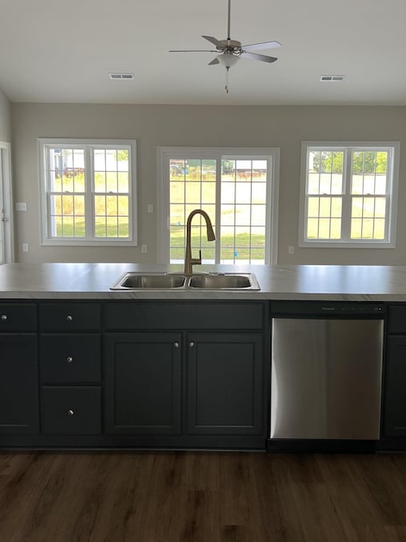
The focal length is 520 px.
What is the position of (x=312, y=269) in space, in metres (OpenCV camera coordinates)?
(0.71, -0.01, 3.37)

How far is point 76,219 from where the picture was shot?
7.89 metres

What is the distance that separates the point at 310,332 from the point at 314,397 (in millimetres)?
349

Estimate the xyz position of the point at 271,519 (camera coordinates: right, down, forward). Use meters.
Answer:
(0.30, 1.08, 2.30)

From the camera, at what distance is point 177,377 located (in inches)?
110

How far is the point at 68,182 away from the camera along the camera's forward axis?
782 centimetres

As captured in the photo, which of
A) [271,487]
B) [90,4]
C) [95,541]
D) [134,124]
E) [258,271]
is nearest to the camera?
[95,541]

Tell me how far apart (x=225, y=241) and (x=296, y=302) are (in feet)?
17.1

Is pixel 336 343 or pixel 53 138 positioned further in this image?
pixel 53 138

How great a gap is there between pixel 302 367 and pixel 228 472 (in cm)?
65

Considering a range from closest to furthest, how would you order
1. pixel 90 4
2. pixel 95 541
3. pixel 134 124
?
pixel 95 541 → pixel 90 4 → pixel 134 124

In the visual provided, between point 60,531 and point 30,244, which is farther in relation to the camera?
point 30,244

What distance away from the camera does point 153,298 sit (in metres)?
2.72

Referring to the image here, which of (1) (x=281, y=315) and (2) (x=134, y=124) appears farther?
(2) (x=134, y=124)

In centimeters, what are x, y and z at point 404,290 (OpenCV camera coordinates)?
(109, 10, 278)

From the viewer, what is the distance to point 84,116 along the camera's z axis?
7.57 m

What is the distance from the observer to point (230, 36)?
224 inches

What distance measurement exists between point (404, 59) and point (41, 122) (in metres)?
5.06

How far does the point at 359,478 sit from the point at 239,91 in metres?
5.73

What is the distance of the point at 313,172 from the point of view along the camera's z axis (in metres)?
7.70

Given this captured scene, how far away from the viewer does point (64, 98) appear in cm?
742

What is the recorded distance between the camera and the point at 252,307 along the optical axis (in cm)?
273

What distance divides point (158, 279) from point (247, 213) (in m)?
4.83
